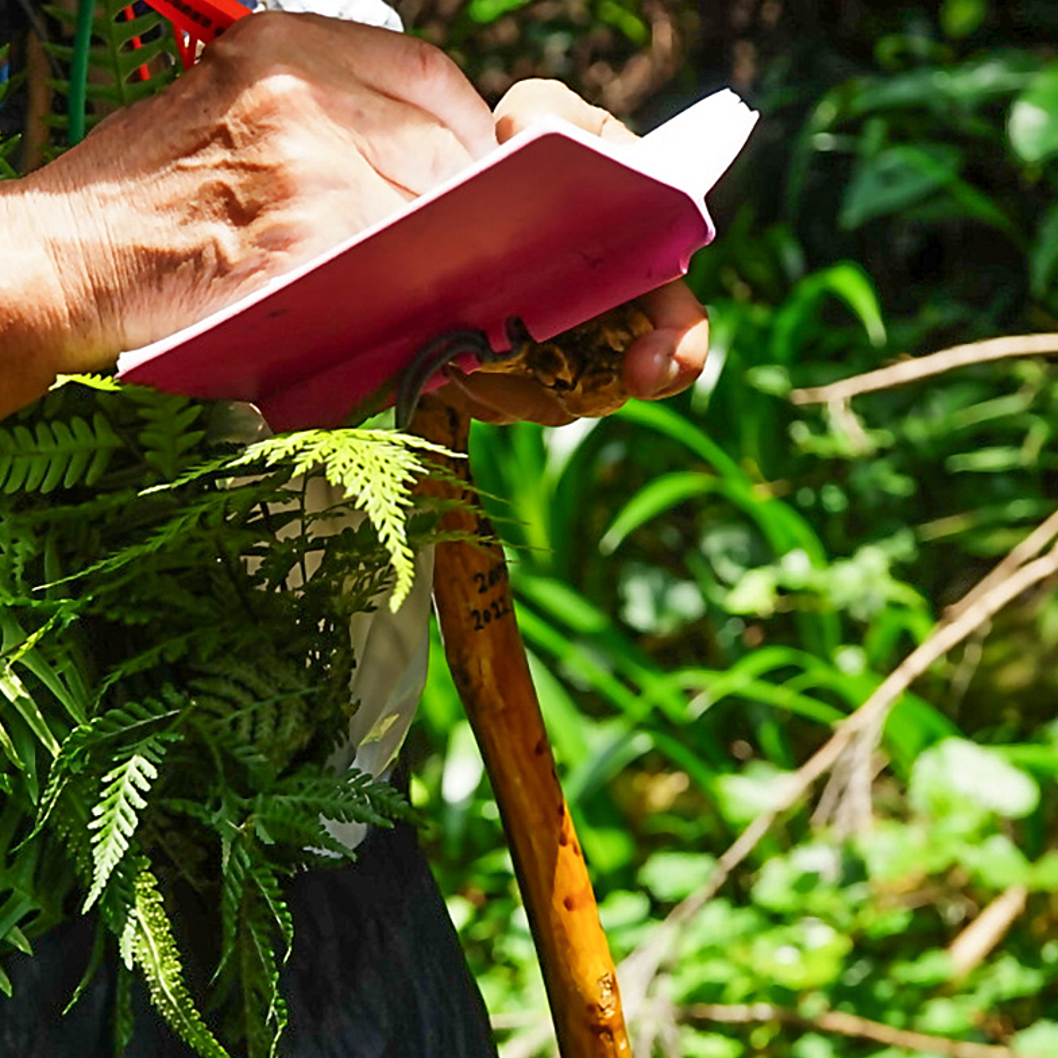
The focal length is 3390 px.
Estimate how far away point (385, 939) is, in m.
0.977
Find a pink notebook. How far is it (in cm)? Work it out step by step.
Position in the image: (463, 269)
Endpoints: (127, 378), (749, 134)
Size in the image = sqrt((749 - 127)**2 + (378 - 134)**2) = 668 px
Physical size ~ 17.1 cm
Distance = focal length * physical size / size in the image = 3390 * 17.1 / 668 = 86.8 cm
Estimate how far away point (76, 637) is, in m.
0.910
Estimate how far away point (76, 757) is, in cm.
88.8
